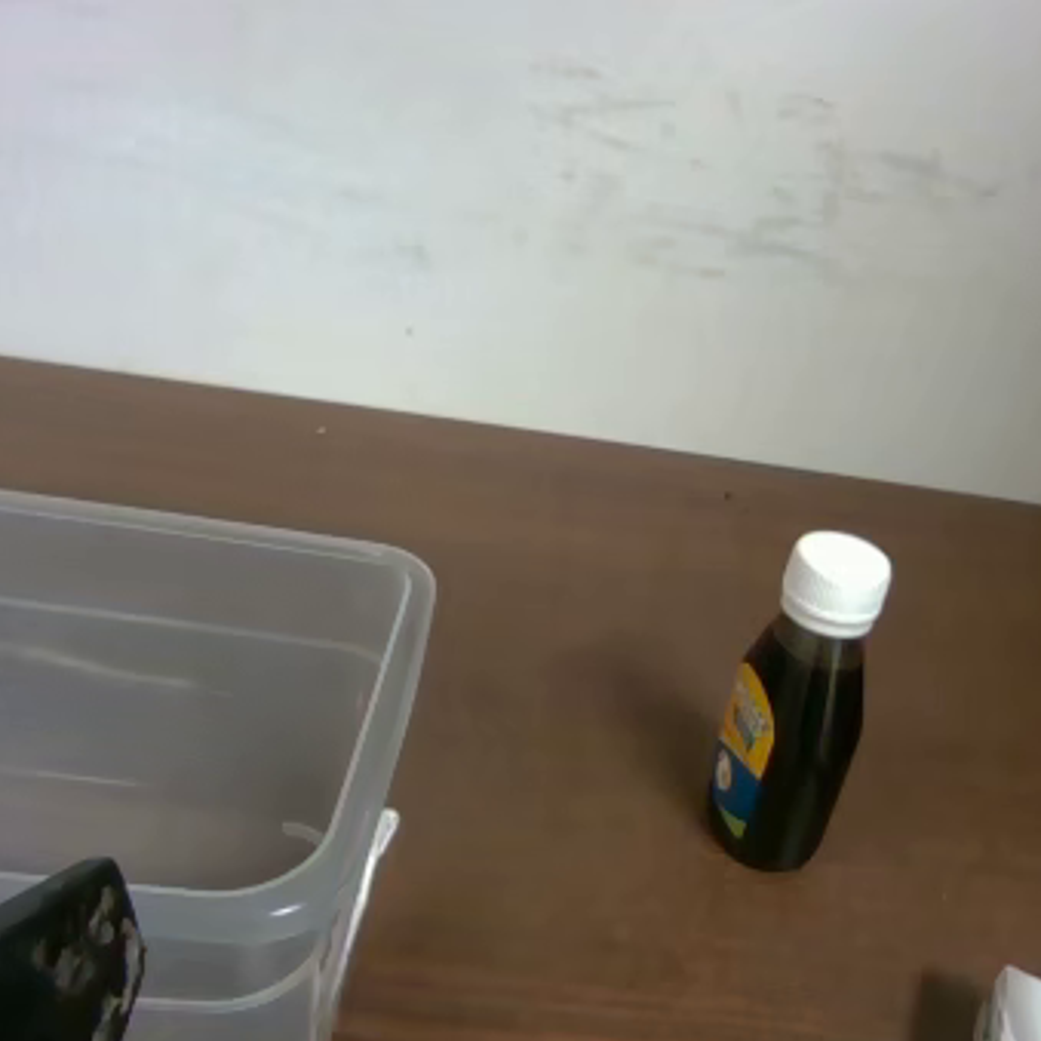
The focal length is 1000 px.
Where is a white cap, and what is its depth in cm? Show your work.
Location: (842, 569)
Edge pixels: (787, 568), (883, 600)
Span in the image = √((883 − 787)² + (600 − 568)²) = 101 px
Physical span ≈ 2.9 cm
Depth = focal length × physical span ÷ span in the image = 1000 × 2.9 ÷ 101 = 28.7 cm
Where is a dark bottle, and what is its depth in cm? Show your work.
Location: (787, 741)
Edge pixels: (738, 680), (857, 720)
Span in the image = √((857 − 738)² + (720 − 680)²) = 126 px
Physical span ≈ 3.9 cm
Depth = focal length × physical span ÷ span in the image = 1000 × 3.9 ÷ 126 = 31.0 cm
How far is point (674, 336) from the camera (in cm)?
61.4
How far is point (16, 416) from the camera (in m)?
0.540
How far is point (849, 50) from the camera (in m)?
0.540
